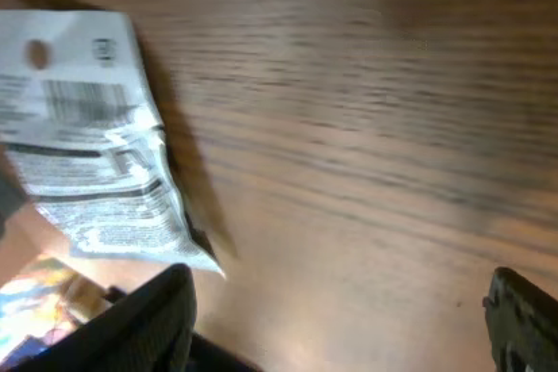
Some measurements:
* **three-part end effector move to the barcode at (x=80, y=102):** 95 mm left, 13 mm up, 77 mm forward.
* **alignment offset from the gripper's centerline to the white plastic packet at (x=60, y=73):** 101 mm left, 24 mm up.
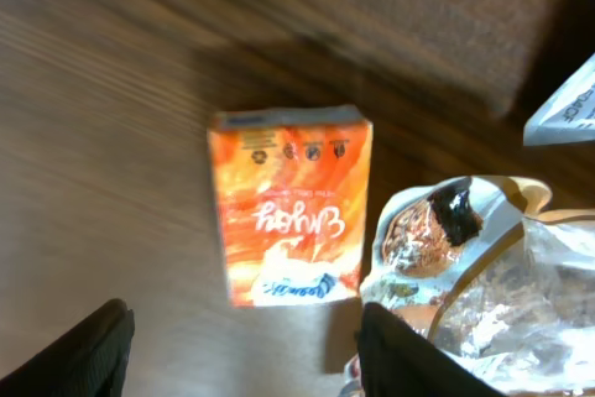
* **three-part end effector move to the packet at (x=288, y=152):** 14 mm right, 25 mm up, 46 mm forward.
